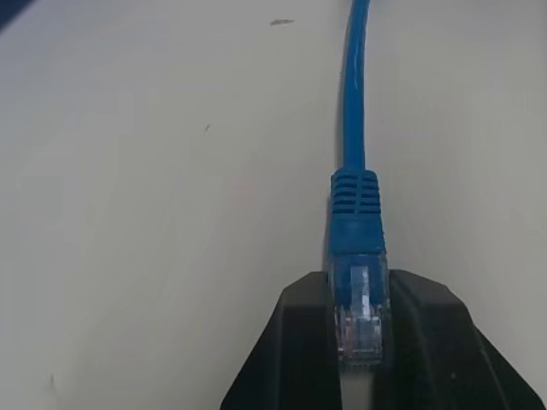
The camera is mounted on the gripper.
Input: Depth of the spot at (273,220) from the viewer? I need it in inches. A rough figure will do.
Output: 4 in
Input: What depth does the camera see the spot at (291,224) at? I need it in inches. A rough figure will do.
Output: 4 in
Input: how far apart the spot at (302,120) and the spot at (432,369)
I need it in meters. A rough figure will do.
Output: 0.07 m
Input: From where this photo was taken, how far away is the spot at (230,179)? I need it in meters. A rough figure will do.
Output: 0.12 m
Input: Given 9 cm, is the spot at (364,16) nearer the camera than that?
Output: No
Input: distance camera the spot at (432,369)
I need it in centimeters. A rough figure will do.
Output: 6 cm
